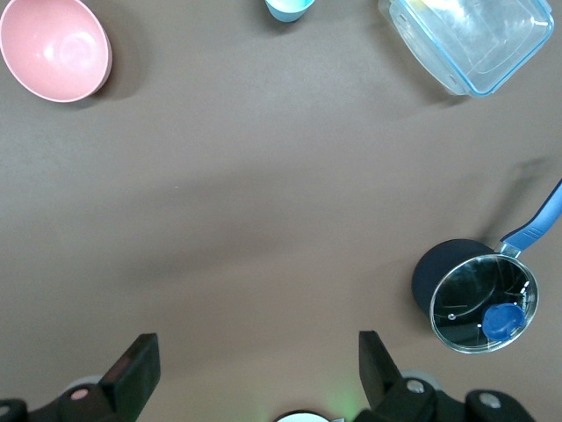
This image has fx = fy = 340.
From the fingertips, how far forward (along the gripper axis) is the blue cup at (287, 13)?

31.1 cm along the approach axis.

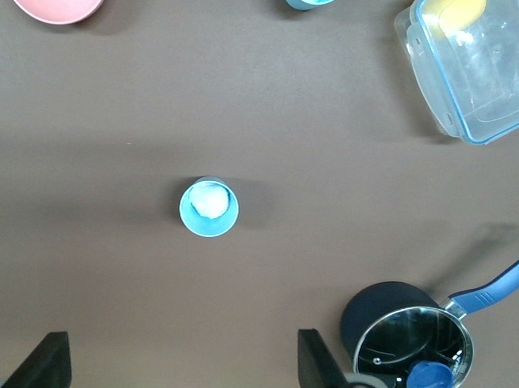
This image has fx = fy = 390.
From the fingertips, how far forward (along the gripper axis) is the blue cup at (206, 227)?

37.7 cm along the approach axis.

